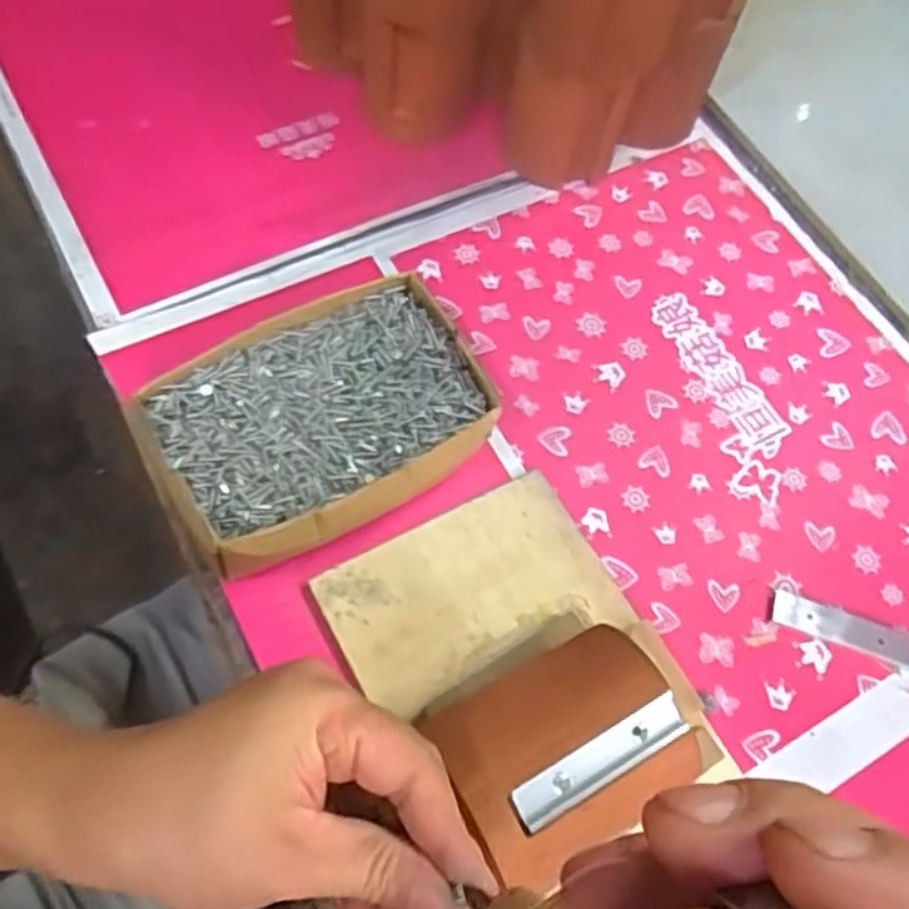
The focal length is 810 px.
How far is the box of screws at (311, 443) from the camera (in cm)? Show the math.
Edges: (170, 501), (463, 341)
Physical size ≈ 18.4 cm
Apparent size = √((463 - 170)² + (501 - 341)²) = 334 px
Distance from the camera = focal length × physical size / apparent size = 810 × 18.4 / 334 = 44.6 cm
